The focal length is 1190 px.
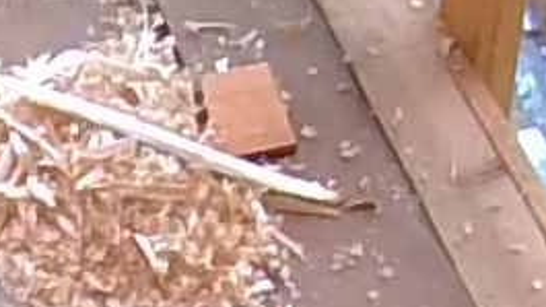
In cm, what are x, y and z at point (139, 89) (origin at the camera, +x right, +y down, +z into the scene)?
(-7.8, -3.7, 69.5)

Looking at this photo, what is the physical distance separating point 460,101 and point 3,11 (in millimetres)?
291

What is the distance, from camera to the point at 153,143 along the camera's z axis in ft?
2.164

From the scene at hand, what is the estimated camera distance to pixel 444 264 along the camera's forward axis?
0.639 meters

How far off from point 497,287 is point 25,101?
0.282 metres

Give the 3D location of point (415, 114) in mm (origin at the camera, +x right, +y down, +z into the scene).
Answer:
(83, -23, 704)

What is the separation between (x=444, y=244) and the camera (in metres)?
0.647

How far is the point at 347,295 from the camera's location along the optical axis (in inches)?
24.50

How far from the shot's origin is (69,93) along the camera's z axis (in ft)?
2.236

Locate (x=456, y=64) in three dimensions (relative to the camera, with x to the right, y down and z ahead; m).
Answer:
(0.111, -0.054, 0.733)

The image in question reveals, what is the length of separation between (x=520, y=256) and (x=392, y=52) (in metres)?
0.157

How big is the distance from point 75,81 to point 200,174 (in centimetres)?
10.0

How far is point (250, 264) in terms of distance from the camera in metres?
0.629

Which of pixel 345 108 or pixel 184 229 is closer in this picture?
pixel 184 229

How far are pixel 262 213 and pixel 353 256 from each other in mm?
54

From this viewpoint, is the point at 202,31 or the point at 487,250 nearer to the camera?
the point at 487,250

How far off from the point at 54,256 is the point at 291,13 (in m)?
0.224

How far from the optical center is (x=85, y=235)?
0.629 meters

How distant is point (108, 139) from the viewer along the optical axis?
0.656 metres

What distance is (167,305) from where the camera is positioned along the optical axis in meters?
0.616
